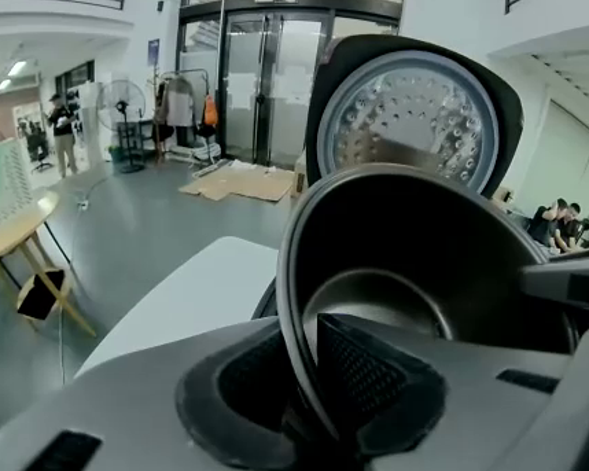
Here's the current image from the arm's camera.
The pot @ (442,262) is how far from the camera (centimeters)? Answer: I'd say 19.4 centimeters.
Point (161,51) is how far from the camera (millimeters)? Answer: Roughly 2233 millimeters from the viewpoint.
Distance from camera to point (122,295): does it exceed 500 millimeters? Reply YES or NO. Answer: YES
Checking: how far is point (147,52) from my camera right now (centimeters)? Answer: It's about 224.9 centimeters away.
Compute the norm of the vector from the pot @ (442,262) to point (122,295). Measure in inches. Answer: That's roughly 67.0 inches.
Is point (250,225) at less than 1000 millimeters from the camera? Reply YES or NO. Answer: NO
